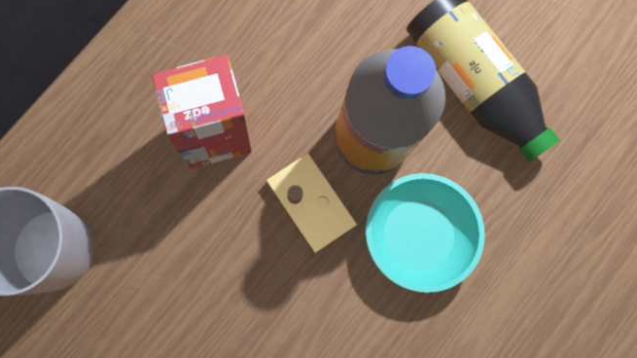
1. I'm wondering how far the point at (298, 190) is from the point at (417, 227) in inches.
4.2 inches
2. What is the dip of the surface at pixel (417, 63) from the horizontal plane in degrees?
0°
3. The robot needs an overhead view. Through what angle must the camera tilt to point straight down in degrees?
10°
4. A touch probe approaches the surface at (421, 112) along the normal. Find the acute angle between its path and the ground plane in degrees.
30°
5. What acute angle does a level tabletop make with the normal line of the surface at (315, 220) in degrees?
90°
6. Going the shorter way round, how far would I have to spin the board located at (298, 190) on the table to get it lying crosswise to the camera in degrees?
56°
